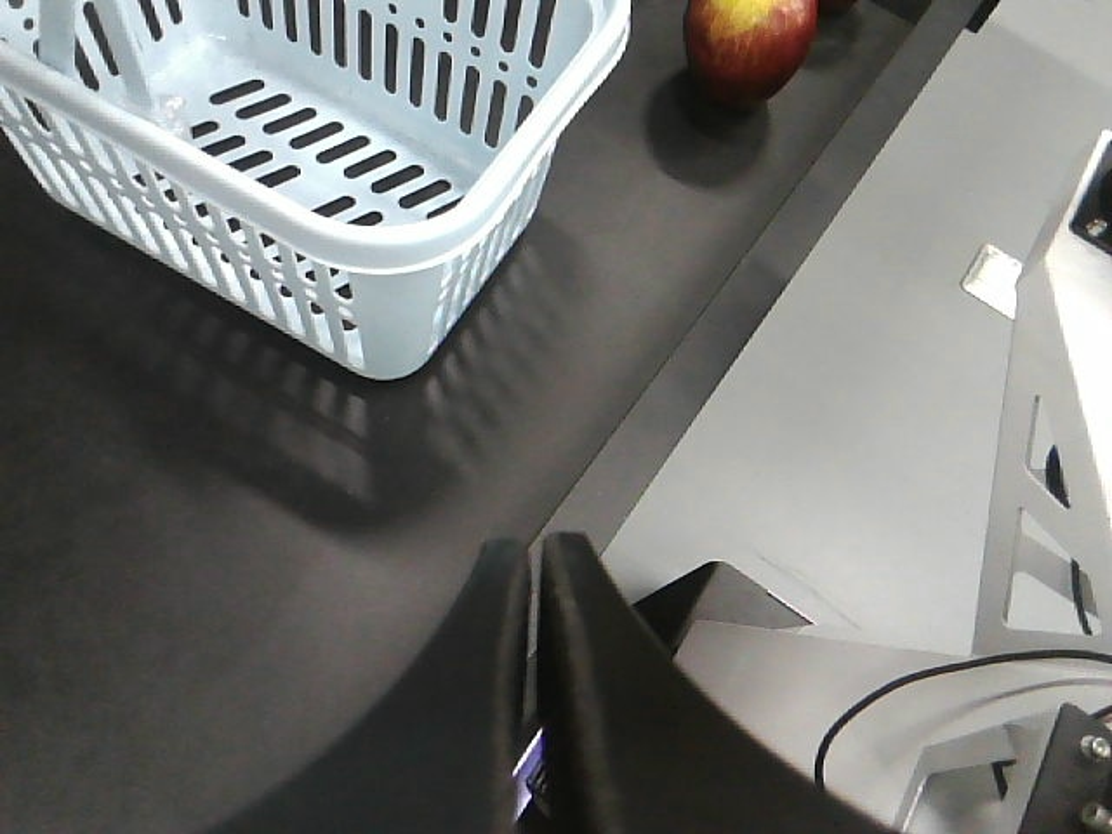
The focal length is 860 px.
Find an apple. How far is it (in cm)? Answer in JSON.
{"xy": [751, 39], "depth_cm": 48.2}
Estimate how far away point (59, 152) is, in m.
0.361
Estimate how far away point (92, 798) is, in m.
0.319
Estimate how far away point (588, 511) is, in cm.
38.8
